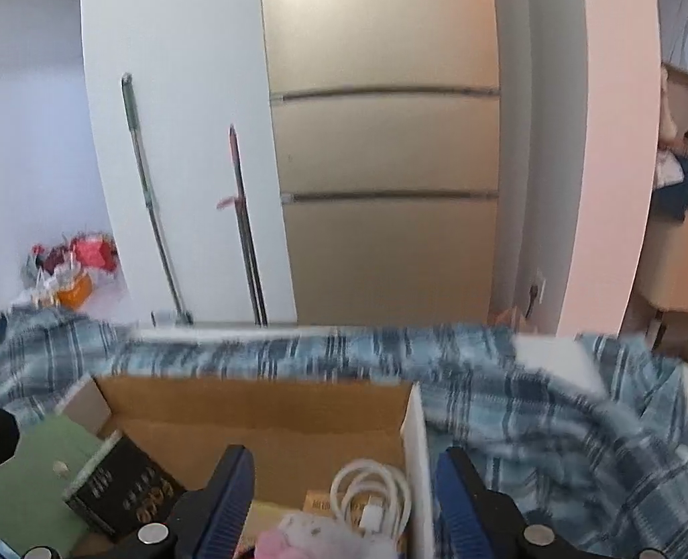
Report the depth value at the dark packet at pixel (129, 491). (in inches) ~6.5 inches
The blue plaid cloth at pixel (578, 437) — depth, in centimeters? ~20.1 centimeters
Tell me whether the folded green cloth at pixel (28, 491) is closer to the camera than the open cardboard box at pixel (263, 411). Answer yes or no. Yes
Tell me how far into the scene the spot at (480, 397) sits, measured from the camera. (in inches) ~10.7 inches
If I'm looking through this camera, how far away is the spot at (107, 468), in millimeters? ~163 millimeters
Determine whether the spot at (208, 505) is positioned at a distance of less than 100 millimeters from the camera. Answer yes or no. Yes
